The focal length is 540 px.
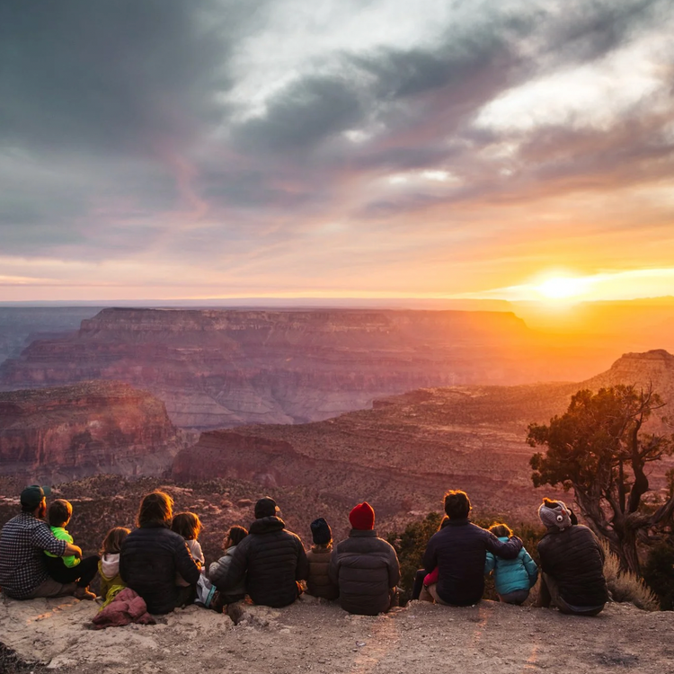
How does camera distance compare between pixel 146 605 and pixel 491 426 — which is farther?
pixel 491 426

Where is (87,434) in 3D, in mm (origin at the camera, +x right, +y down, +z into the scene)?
(-31369, 12265, 67938)

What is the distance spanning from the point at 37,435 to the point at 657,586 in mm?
65160

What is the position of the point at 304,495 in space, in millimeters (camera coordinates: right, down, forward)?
(-2050, 9912, 33750)

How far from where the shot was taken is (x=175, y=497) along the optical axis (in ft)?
96.2

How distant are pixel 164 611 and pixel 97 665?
1.50m

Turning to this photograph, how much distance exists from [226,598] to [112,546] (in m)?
1.81

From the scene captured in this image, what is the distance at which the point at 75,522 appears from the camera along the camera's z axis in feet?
80.7

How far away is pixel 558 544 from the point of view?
7754 millimetres

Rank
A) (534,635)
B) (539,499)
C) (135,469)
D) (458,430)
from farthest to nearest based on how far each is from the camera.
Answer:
(135,469) > (458,430) > (539,499) > (534,635)

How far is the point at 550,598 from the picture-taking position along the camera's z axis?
325 inches

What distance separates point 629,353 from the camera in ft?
153

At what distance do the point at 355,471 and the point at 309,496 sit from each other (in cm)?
752

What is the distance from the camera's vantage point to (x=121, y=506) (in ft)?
87.1

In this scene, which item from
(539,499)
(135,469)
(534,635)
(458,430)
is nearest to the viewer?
(534,635)

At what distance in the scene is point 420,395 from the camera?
6794 centimetres

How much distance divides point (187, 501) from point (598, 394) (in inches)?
855

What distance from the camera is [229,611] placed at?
306 inches

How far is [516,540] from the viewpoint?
809 centimetres

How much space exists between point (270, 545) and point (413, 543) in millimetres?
12159

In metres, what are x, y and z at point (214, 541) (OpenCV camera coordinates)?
(-5.34, 8.90, 23.50)

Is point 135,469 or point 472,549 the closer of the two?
point 472,549

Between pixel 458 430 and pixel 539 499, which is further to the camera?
pixel 458 430
